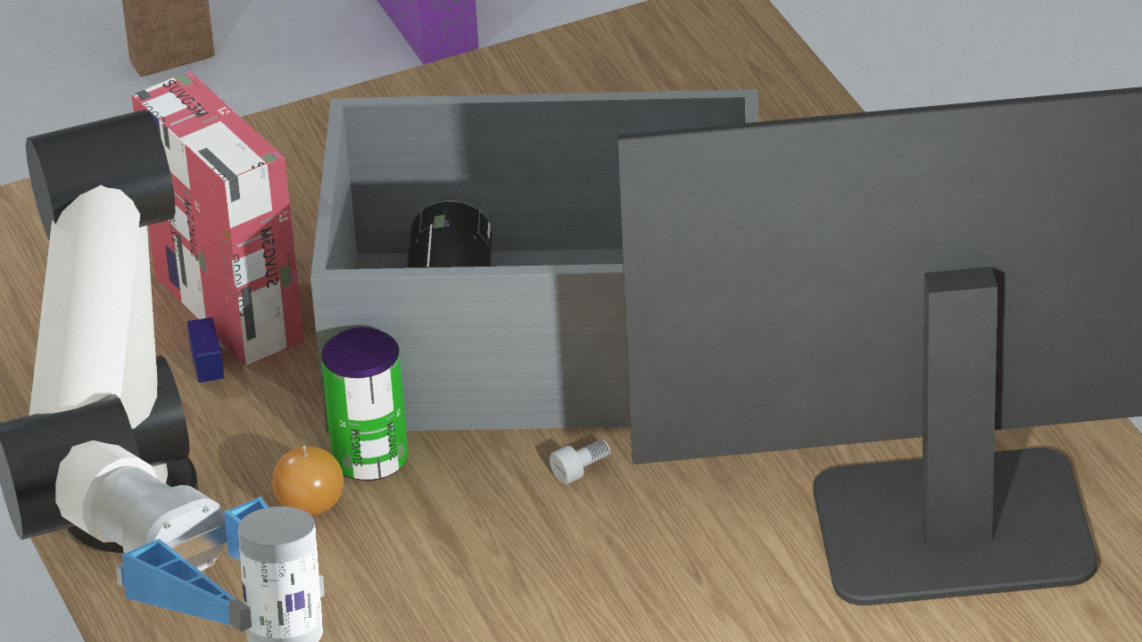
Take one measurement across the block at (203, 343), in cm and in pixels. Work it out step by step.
True size: about 5.7 cm
Opposite edges: (199, 319), (211, 380)
Size in the image = sqrt((211 - 199)^2 + (380 - 319)^2) = 62 px
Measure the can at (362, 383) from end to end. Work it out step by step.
True size: about 13.4 cm
Opposite edges: (358, 328), (371, 480)
Size in the image = sqrt((371 - 358)^2 + (480 - 328)^2) = 153 px
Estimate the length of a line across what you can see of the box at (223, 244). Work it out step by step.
True size: about 24.6 cm
Opposite edges: (202, 82), (238, 358)
Size in the image = sqrt((238 - 202)^2 + (358 - 82)^2) = 278 px
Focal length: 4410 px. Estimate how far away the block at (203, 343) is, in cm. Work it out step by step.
Depth = focal length * true size / size in the image = 4410 * 5.7 / 62 = 405.4 cm
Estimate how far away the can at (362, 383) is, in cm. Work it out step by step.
Depth = focal length * true size / size in the image = 4410 * 13.4 / 153 = 386.2 cm
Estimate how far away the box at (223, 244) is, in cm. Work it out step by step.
Depth = focal length * true size / size in the image = 4410 * 24.6 / 278 = 390.2 cm
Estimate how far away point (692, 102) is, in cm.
391.1
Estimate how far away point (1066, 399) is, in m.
3.617
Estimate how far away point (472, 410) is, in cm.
381.6
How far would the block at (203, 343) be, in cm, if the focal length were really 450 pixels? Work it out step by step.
Depth = focal length * true size / size in the image = 450 * 5.7 / 62 = 41.4 cm
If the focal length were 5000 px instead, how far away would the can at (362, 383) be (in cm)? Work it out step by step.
Depth = focal length * true size / size in the image = 5000 * 13.4 / 153 = 437.9 cm
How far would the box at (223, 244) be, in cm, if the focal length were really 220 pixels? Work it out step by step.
Depth = focal length * true size / size in the image = 220 * 24.6 / 278 = 19.5 cm
